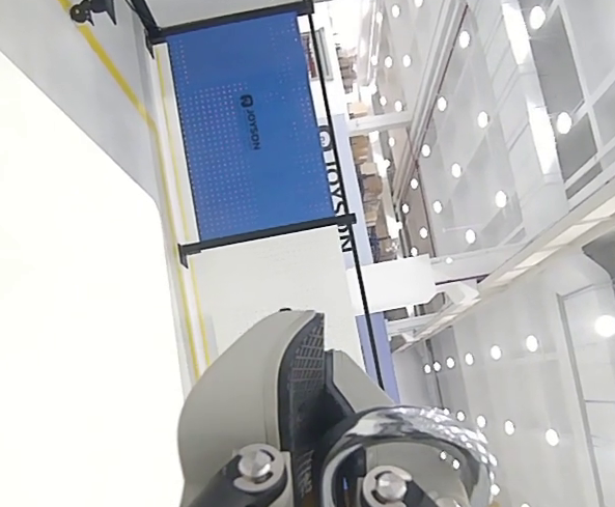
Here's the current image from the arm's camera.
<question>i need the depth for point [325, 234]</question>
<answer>339.6 centimetres.</answer>
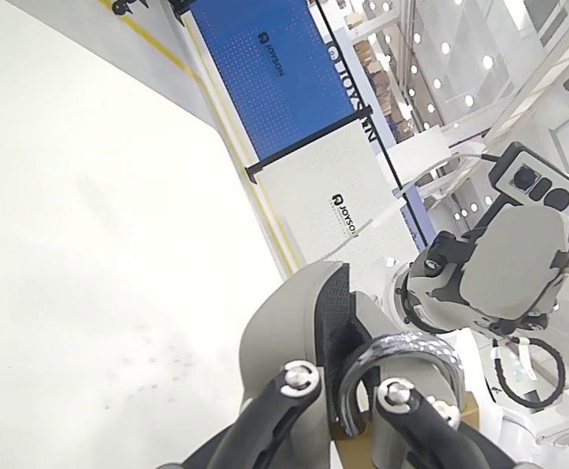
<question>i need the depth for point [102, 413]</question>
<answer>27.2 centimetres.</answer>
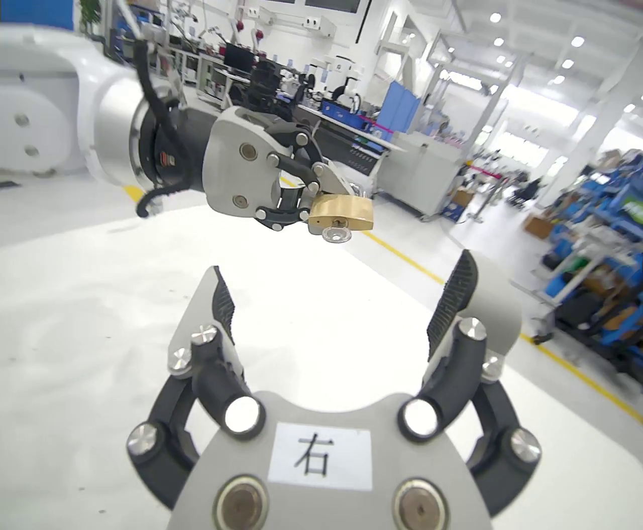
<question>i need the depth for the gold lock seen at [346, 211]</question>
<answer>20.4 centimetres.</answer>
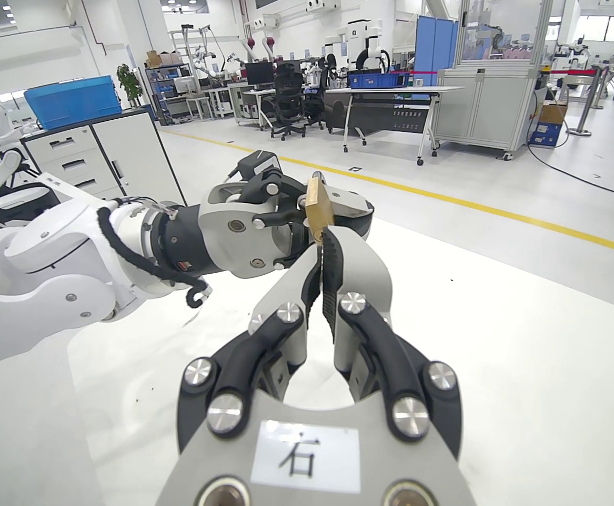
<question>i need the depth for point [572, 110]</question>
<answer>367.7 centimetres.</answer>
